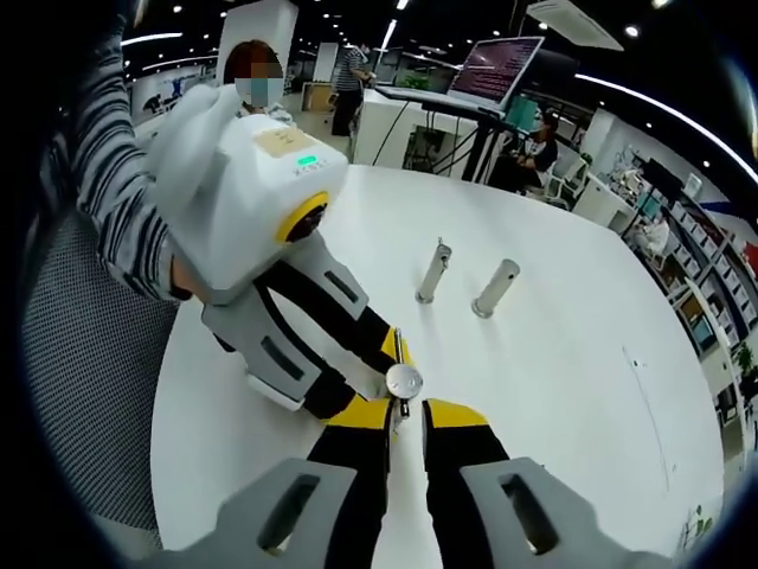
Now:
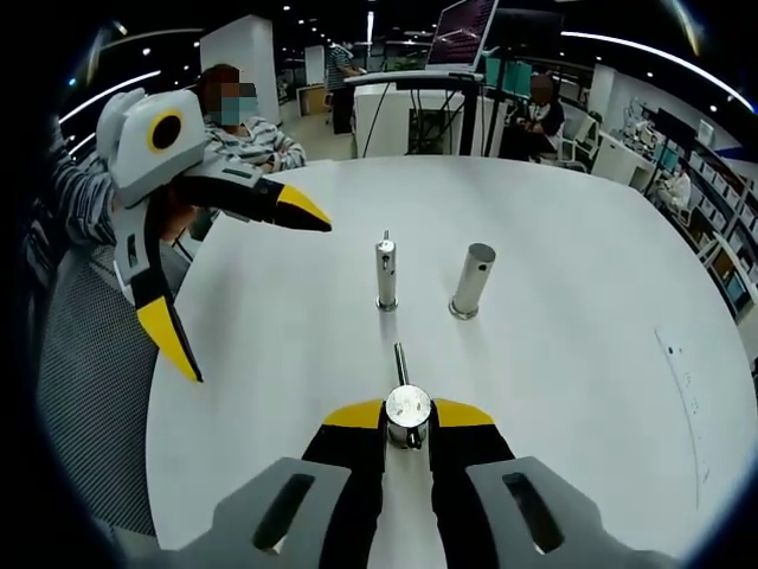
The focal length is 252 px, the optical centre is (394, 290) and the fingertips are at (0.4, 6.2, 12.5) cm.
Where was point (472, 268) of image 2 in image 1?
[501, 277]
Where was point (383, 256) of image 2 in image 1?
[442, 256]
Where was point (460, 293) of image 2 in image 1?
[484, 295]
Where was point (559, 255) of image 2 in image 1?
[550, 280]
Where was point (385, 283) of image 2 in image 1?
[433, 279]
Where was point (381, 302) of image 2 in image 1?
[421, 295]
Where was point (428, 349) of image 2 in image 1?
[458, 337]
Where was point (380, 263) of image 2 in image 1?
[438, 262]
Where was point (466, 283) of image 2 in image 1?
[491, 288]
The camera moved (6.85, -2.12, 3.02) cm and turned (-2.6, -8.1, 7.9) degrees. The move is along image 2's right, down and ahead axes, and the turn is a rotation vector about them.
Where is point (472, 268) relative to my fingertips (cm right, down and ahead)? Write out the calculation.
Match in image 1: (501, 277)
Lens distortion: too large to triangulate
Depth ≈ 16.4 cm
Right of the camera = (x - centre x) * depth / focal length = (472 - 394) * 16.4 / 252 = 5.1 cm
Down from the camera = (y - centre y) * depth / focal length = (268 - 290) * 16.4 / 252 = -1.4 cm
From the fingertips = (right, down, depth) - fingertips = (5.1, -1.4, 16.4) - (0.4, 6.2, 12.5) = (4.7, -7.6, 3.9) cm
Between the fingers? no
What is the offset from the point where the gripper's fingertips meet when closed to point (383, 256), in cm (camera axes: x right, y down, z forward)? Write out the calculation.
Match in image 1: (442, 256)
Lens distortion: small
Without the rotation = (442, 256) rotated by (2.6, 8.1, -7.9) degrees = (474, 234)
Parallax in x = 474 - 383 = 91 px
Pixels from centre = 474 - 394 = 80 px
Depth = (focal length * move right - pixels from centre * move ahead) / parallax = (252 * 6.85 - 80 * 3.02) / 91 = (1726.2 - 241.6) / 91 = 1484.6 / 91 = 16.3 cm
Right of the camera = (x - centre x) * depth / focal length = (383 - 394) * 16.3 / 252 = -0.7 cm
Down from the camera = (y - centre y) * depth / focal length = (256 - 290) * 16.3 / 252 = -2.2 cm
From the fingertips = (right, down, depth) - fingertips = (-0.7, -2.2, 16.3) - (0.4, 6.2, 12.5) = (-1.1, -8.4, 3.8) cm
Between the fingers? no
